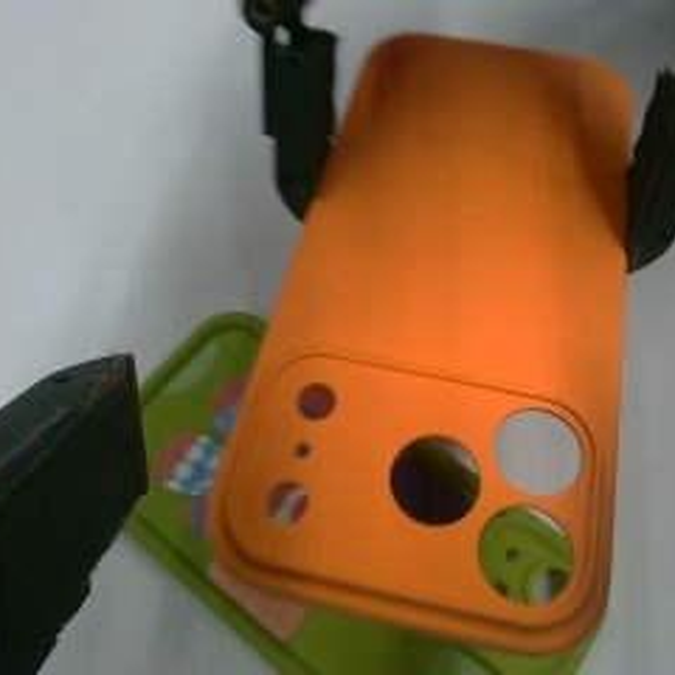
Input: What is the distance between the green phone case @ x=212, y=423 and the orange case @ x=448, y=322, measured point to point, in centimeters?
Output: Approximately 9.7 centimeters
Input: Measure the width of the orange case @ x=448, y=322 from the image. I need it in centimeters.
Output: Approximately 7.3 centimeters
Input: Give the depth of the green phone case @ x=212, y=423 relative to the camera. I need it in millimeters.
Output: Approximately 191 millimeters
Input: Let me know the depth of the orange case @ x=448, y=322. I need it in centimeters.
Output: Approximately 12.9 centimeters
